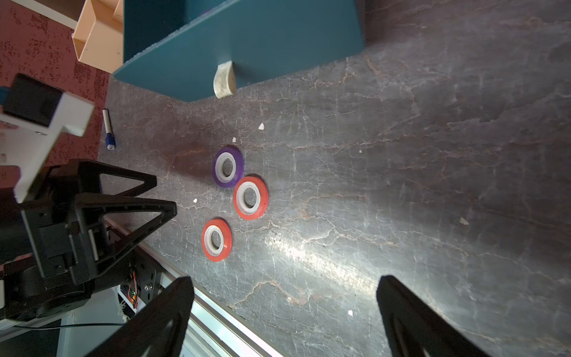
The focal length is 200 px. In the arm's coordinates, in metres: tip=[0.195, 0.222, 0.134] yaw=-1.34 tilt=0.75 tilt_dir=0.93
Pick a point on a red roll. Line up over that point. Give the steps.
Red roll: pixel (217, 226)
Spot straight below the gripper: (347, 238)
Error right in the picture ~ -0.176 m
Error up in the picture ~ -0.001 m
Picture right, in the arm's axes = (cos(yaw), sin(yaw)) = (cos(-1.34), sin(-1.34)) = (0.229, -0.973)
Picture up, in the arm's axes = (-sin(yaw), cos(yaw)) = (0.973, 0.229)
Move = error right * picture right + error up * picture up = -0.176 * (0.229, -0.973) + (-0.001) * (0.973, 0.229) = (-0.041, 0.171) m
Goal = tip + move = (0.195, 0.222) + (-0.041, 0.171) = (0.154, 0.393) m
Length of the move = sqrt((-0.041)**2 + 0.171**2) = 0.176 m
Lined up already (within 0.02 m)? 0.176 >= 0.02, so no
